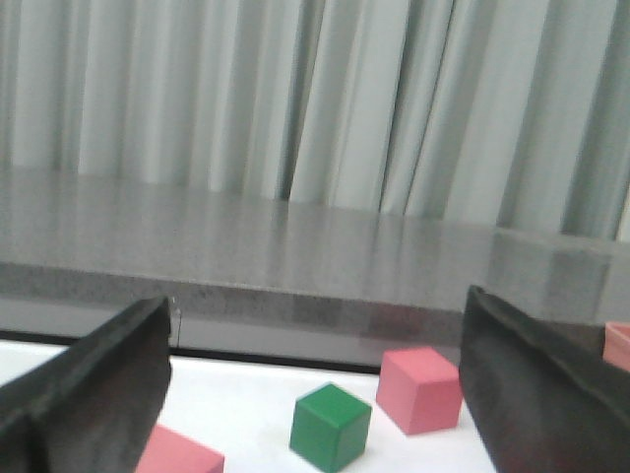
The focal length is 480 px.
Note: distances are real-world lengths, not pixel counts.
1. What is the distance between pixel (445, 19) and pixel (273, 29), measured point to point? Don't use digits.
Thirty-nine centimetres.
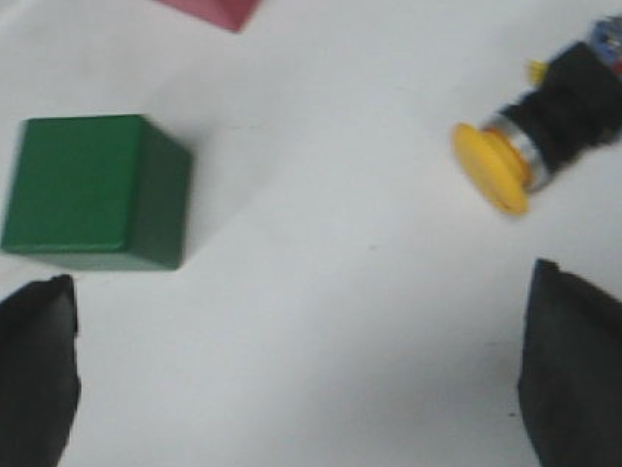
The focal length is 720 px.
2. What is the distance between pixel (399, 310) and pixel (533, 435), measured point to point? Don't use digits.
Sixteen centimetres.
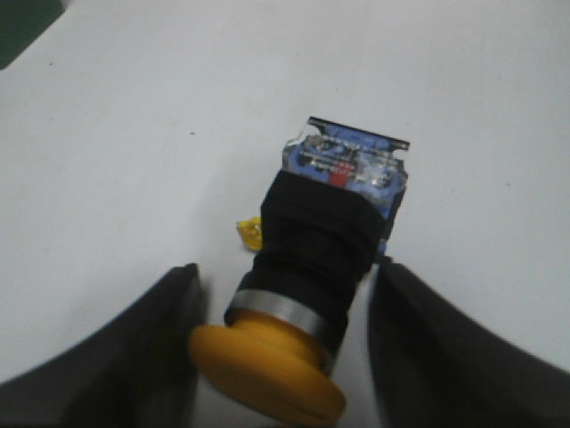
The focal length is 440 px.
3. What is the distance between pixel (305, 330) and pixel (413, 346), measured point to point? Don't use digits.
Two centimetres.
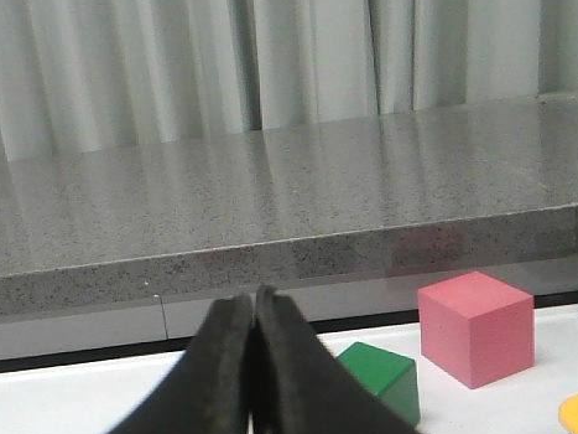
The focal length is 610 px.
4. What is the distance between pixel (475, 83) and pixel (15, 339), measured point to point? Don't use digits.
Ninety-six centimetres.
